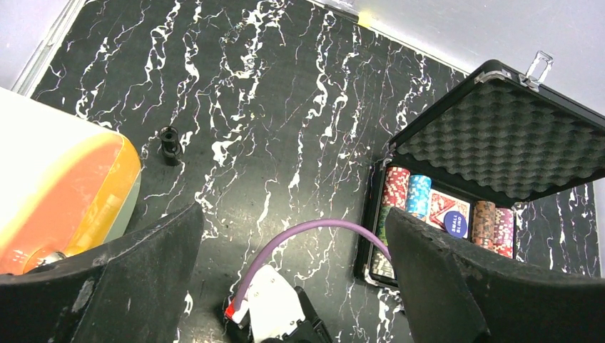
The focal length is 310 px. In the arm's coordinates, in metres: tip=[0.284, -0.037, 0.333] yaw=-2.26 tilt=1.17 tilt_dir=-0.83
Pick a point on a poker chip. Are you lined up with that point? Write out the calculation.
Poker chip: pixel (419, 189)
Where the gripper would land if lowered vertically: (223, 243)
Offset right in the picture ≈ 0.308 m
Offset up in the picture ≈ 0.090 m
Picture right, in the arm's axes = (cos(yaw), sin(yaw)) = (cos(-2.26), sin(-2.26)) = (-0.636, -0.772)
Picture up, in the arm's axes = (-sin(yaw), cos(yaw)) = (0.772, -0.636)
Move = offset right × picture right + offset up × picture up = 0.308 × (-0.636, -0.772) + 0.090 × (0.772, -0.636) = (-0.126, -0.295) m
Target = tip + move = (0.284, -0.037) + (-0.126, -0.295) = (0.158, -0.332) m
Distance to move = √((-0.126)² + (-0.295)²) = 0.321 m
Lined up (within 0.02 m)? 0.321 ≥ 0.02, so no
